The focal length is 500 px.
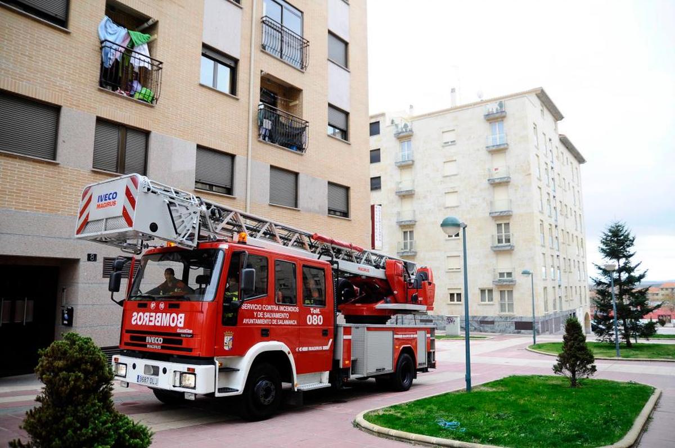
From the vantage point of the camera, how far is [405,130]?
4966cm

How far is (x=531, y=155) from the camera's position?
43688mm

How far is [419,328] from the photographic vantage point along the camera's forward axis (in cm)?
1244

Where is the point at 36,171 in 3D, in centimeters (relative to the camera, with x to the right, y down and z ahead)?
(-658, -116, 1102)

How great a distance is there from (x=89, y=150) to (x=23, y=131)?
1.37 meters

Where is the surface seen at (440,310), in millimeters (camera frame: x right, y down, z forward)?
(9401, 7933, 46156)

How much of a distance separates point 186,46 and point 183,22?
0.70m

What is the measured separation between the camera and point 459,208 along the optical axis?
46.6 metres

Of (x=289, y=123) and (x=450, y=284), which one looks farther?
(x=450, y=284)

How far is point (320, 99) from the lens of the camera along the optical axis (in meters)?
19.0

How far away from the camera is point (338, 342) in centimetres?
970

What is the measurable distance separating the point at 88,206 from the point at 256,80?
9.99 m

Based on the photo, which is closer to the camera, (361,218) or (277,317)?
(277,317)

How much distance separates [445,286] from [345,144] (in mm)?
29034

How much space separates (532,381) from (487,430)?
19.8 ft

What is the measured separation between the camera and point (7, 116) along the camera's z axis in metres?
10.8

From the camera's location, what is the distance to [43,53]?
37.3 feet

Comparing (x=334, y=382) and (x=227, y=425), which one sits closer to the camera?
(x=227, y=425)

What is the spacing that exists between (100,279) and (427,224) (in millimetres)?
38541

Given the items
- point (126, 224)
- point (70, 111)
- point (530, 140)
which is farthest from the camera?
point (530, 140)

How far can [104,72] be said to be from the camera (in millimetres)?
12719

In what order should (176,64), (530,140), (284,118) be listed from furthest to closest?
(530,140) → (284,118) → (176,64)

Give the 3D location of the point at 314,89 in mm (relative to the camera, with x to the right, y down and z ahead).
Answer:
(-869, -5026, 18766)
